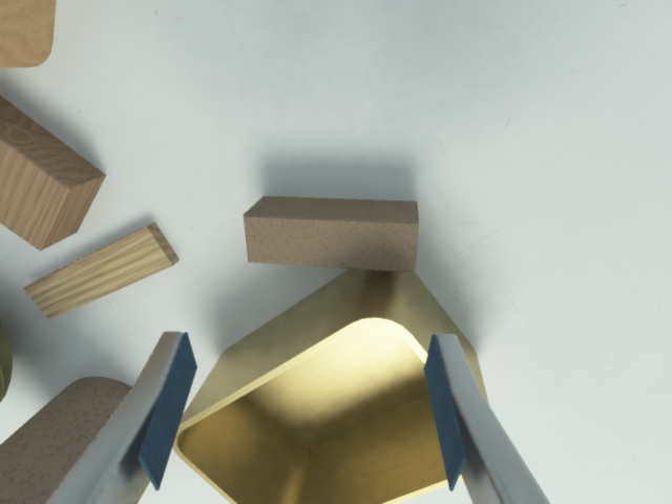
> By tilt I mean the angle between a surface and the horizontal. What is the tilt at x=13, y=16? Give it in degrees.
about 90 deg
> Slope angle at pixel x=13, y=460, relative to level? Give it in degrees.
about 89 deg
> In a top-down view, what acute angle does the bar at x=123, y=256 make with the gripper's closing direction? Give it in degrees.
about 27 deg
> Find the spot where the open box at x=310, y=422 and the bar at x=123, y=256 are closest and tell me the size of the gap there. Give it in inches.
about 2.3 in
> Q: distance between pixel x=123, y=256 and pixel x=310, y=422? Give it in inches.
about 5.9 in
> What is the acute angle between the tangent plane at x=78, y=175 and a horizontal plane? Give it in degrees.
about 90 deg
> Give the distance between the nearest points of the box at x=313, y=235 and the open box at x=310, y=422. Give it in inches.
about 0.2 in
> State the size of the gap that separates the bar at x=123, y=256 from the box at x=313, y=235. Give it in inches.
about 2.1 in
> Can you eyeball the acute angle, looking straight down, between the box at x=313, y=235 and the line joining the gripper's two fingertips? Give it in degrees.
about 2 deg
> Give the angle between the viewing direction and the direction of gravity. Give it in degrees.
about 26 deg
